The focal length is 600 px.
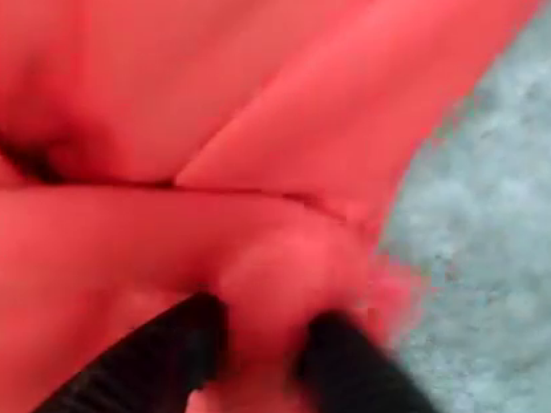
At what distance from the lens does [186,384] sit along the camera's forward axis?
11.3 centimetres

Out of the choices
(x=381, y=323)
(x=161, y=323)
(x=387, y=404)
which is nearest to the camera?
(x=387, y=404)

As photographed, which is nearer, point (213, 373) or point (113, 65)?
point (113, 65)

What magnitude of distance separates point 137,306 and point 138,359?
31 mm

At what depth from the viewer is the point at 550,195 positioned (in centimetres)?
11.6

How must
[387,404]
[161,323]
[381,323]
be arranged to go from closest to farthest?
[387,404]
[161,323]
[381,323]

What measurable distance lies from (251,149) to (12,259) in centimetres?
5.7

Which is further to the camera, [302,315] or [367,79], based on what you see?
[302,315]

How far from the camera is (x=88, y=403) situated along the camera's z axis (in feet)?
0.31

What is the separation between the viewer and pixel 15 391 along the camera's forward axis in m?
0.15

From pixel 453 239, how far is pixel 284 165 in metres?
0.04

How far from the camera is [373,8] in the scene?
95 mm

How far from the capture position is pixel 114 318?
0.14 meters

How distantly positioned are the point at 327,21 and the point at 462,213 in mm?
47

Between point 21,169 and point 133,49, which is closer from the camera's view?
point 133,49

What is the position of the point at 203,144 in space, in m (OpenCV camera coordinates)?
(-0.014, -0.012, 0.117)

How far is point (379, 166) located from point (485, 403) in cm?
7.5

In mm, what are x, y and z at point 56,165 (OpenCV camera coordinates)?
(-47, -9, 128)

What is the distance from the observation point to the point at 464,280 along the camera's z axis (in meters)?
0.13

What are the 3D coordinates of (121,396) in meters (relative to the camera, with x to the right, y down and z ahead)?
(-0.025, 0.031, 0.097)

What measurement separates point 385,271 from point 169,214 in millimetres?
48

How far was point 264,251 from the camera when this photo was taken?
0.12 meters

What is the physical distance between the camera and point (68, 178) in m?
0.13
